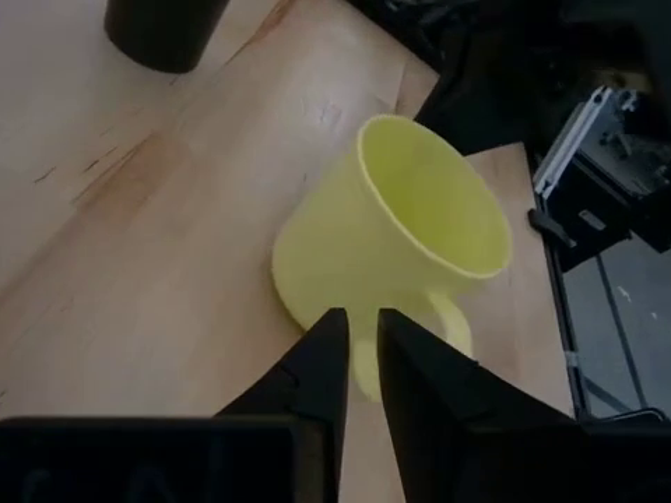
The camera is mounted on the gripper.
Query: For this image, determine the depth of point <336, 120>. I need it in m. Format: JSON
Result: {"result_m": 0.366}
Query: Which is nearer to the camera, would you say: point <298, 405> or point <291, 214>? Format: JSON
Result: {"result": "point <298, 405>"}
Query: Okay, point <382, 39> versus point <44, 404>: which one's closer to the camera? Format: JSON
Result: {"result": "point <44, 404>"}
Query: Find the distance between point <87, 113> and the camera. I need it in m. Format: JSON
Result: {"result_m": 0.230}
